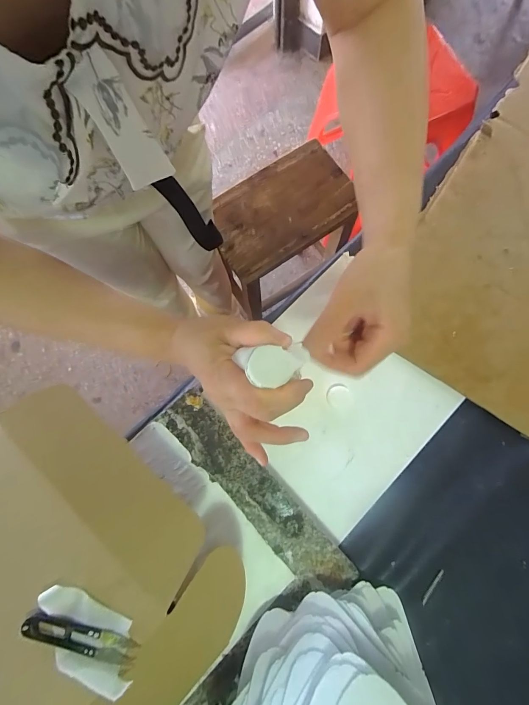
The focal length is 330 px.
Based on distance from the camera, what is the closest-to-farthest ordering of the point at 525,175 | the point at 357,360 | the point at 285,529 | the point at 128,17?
the point at 128,17
the point at 357,360
the point at 285,529
the point at 525,175

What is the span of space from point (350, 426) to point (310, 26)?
5.660 ft

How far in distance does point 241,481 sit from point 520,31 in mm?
2260

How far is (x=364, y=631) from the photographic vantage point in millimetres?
335

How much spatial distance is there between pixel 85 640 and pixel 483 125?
2.724ft

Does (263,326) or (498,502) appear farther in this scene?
(498,502)

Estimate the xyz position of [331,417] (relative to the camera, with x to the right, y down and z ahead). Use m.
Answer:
(0.090, 0.087, 0.445)

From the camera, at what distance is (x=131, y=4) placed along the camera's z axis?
168 mm

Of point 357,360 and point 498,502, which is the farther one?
point 498,502

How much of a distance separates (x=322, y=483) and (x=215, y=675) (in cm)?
24.1

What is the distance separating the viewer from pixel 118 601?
0.303 metres

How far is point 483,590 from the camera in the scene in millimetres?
410

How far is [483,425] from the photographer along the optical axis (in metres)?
0.452

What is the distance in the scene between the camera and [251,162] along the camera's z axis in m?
1.367

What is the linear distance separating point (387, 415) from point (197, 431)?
254 mm

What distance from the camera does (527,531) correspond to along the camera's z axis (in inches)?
16.83

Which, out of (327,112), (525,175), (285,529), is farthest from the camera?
(327,112)

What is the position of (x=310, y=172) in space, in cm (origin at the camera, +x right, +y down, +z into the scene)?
(10.8, -41.9, 77.1)

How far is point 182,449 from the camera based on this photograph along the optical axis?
1.365 ft

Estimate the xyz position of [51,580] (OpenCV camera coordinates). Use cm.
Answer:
(-20.0, 21.3, 31.0)

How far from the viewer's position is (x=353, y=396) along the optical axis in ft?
1.474

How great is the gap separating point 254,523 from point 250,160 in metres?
1.396
